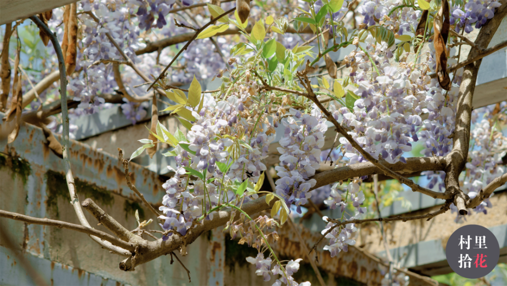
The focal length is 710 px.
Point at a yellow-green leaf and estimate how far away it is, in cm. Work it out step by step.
Pixel: (212, 31)
Endpoints: (197, 36), (228, 25)
Apparent size = √((228 − 197)² + (36 − 25)²) = 33 px
Physical size ≈ 5.4 cm
Distance from the camera = focal length × physical size ÷ apparent size = 710 × 5.4 ÷ 33 = 116.2 cm
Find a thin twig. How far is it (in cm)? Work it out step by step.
Pixel: (381, 219)
Endpoints: (312, 247), (448, 208)
Apparent size = √((448 − 312)² + (247 − 208)²) = 141 px
Physical size ≈ 23.2 cm
Distance from the camera = focal length × physical size ÷ apparent size = 710 × 23.2 ÷ 141 = 116.8 cm
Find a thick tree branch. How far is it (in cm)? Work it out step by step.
Pixel: (66, 138)
Endpoints: (36, 16), (103, 246)
Apparent size = √((103 − 36)² + (246 − 16)²) = 240 px
Physical size ≈ 42.2 cm
Distance from the camera = focal length × physical size ÷ apparent size = 710 × 42.2 ÷ 240 = 124.8 cm
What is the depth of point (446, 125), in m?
1.261
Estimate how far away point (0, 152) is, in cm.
141.1
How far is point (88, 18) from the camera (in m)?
1.754
